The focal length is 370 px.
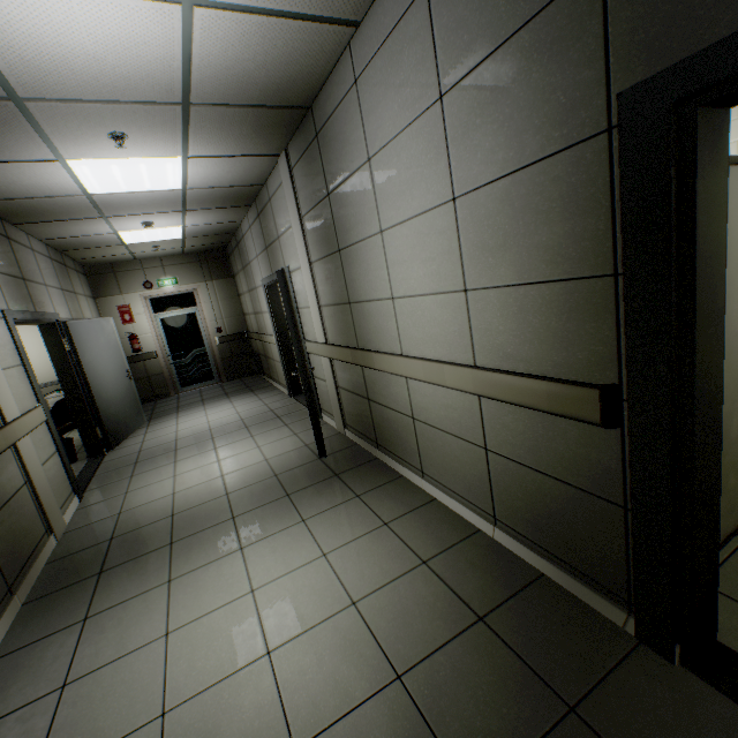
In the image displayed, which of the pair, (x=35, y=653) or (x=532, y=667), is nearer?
(x=532, y=667)

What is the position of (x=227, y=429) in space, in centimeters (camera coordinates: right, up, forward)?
(-220, -94, 575)

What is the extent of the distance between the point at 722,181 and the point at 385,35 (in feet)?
6.29

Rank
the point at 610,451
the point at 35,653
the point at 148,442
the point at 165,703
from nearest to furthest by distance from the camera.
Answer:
the point at 610,451 < the point at 165,703 < the point at 35,653 < the point at 148,442

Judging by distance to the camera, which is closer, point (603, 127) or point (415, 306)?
point (603, 127)

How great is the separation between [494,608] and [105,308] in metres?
9.63

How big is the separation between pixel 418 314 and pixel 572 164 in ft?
4.28

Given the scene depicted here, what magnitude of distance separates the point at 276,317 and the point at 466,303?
4.98 metres

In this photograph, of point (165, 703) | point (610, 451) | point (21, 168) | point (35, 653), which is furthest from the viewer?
point (21, 168)

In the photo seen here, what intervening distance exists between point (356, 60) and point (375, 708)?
3578 mm

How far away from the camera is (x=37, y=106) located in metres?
2.45

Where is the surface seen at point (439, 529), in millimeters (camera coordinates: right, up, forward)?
(501, -1137, 2607)

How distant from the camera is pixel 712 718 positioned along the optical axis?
4.42ft

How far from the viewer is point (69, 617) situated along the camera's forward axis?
2.45m

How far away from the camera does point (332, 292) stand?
3.83 metres

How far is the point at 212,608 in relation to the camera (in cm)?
230

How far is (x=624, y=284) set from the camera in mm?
1318

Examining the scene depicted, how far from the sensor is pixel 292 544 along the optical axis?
9.02ft

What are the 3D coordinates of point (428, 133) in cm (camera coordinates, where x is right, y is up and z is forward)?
(32, 129, 202)

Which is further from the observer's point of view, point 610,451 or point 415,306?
point 415,306

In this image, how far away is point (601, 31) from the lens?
1.21m

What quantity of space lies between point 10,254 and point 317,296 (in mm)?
3662

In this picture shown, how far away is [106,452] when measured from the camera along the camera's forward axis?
18.6 feet
